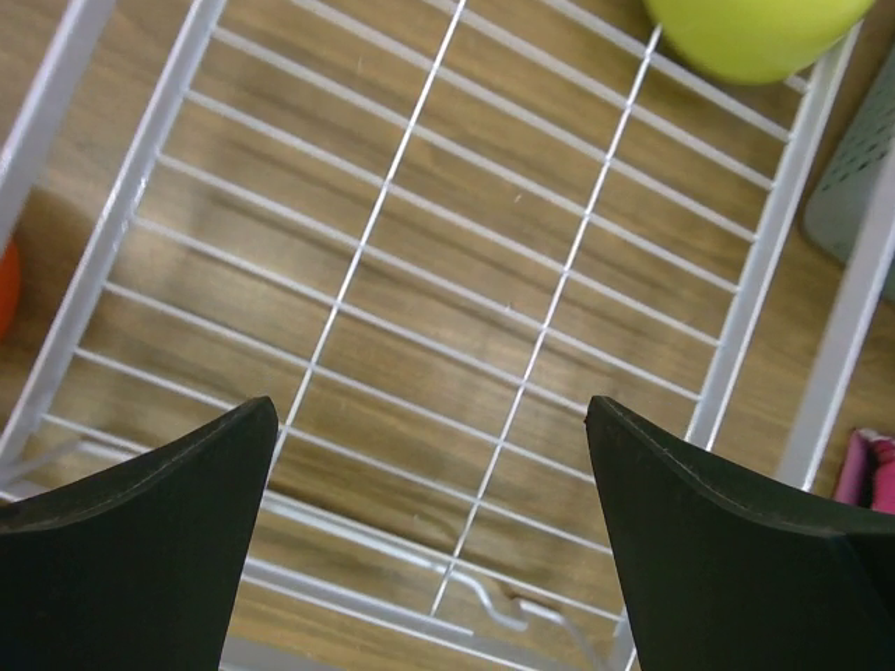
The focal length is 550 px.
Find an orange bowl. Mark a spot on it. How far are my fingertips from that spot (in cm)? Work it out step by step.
Where the fingertips would meet: pixel (428, 411), depth ≈ 14.9 cm
Orange bowl: pixel (10, 276), depth ≈ 20.9 cm
Ahead = object depth - fingertip depth = 20.9 - 14.9 = 6.0 cm
Right of the fingertips ≈ -16.4 cm
Down from the fingertips ≈ -4.4 cm
Distance = √(ahead² + right² + down²) = √(6.0² + (-16.4)² + (-4.4)²) = 18.0 cm
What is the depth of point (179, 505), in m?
0.098
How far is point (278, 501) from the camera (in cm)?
25.8
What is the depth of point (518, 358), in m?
0.280
